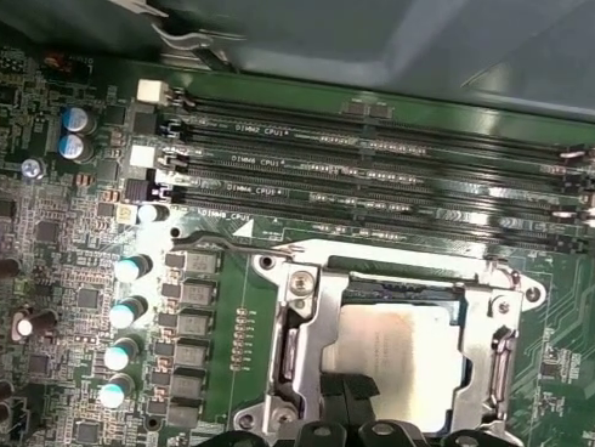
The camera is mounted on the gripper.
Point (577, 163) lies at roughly 159 mm from the camera.
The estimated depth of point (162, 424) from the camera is 168 mm.
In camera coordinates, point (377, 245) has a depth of 165 mm.
